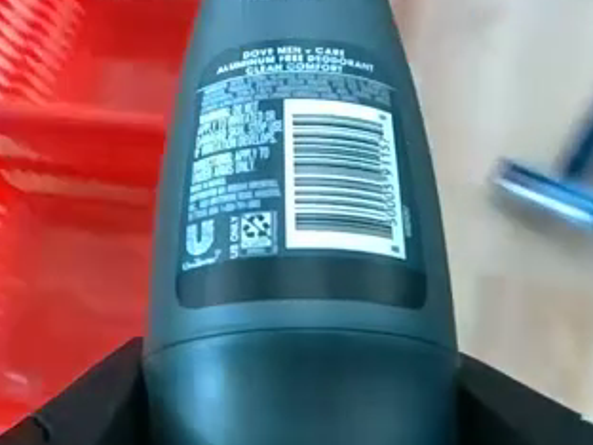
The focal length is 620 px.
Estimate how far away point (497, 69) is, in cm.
26.9
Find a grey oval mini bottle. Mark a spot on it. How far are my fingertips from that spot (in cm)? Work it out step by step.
Where the fingertips would meet: at (286, 366), depth: about 11.0 cm
Grey oval mini bottle: at (297, 158), depth: about 8.5 cm
Ahead = object depth - fingertip depth = 8.5 - 11.0 = -2.5 cm
Right of the fingertips: about -0.1 cm
Down from the fingertips: about -3.3 cm
Distance = sqrt(ahead^2 + right^2 + down^2) = sqrt((-2.5)^2 + (-0.1)^2 + (-3.3)^2) = 4.1 cm
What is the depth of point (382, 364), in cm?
7.6
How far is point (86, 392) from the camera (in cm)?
8.3
